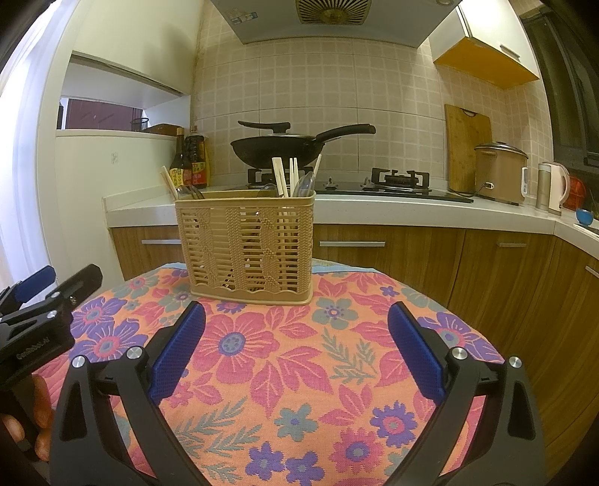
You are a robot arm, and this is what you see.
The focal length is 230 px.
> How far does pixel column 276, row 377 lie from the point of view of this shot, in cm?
19.1
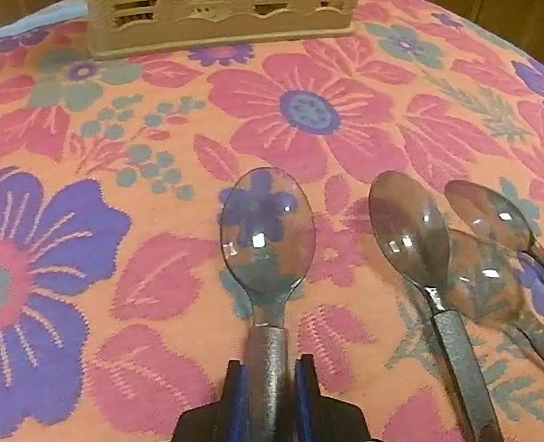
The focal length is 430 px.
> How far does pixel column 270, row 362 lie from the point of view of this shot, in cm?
12.7
